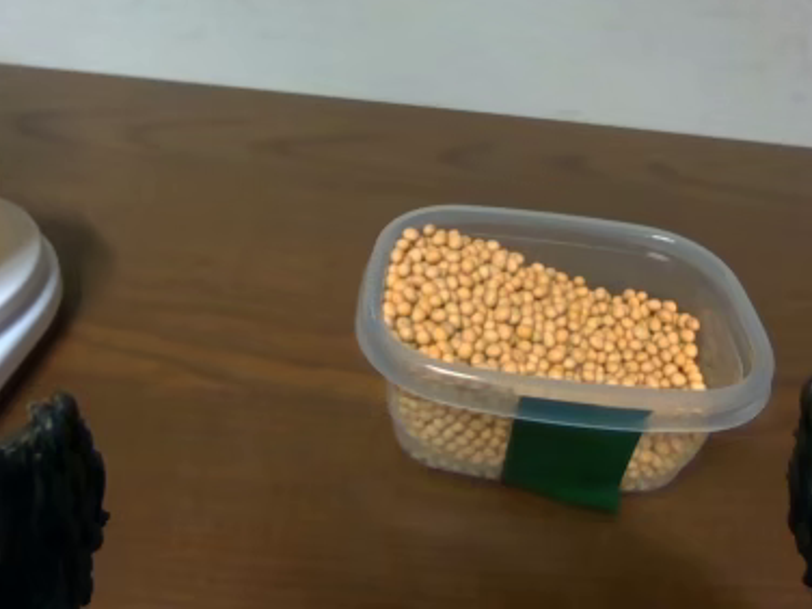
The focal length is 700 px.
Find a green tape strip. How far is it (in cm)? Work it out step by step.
Pixel: (569, 458)
Endpoints: (513, 435), (626, 461)
Apparent span = √((626 − 513)² + (461 − 435)²) = 116 px
Physical span ≈ 4.4 cm
Distance from the camera = focal length × physical span ÷ apparent span = 700 × 4.4 ÷ 116 = 26.6 cm
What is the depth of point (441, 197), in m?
0.485
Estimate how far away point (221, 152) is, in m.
0.514
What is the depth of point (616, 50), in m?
0.596
